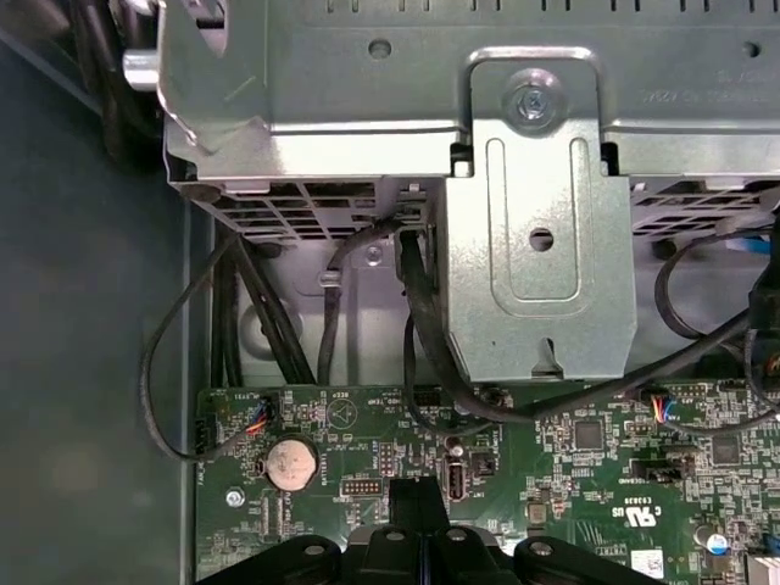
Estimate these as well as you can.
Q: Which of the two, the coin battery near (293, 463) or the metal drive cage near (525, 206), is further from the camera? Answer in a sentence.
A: Between the coin battery near (293, 463) and the metal drive cage near (525, 206), the greater distance from the camera belongs to the coin battery.
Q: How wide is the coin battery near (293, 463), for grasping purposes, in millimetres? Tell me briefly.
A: The coin battery near (293, 463) is roughly 20mm across.
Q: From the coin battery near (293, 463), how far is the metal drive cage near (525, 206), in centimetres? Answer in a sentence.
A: The segment joining the coin battery near (293, 463) and the metal drive cage near (525, 206) has a length of 13.4cm.
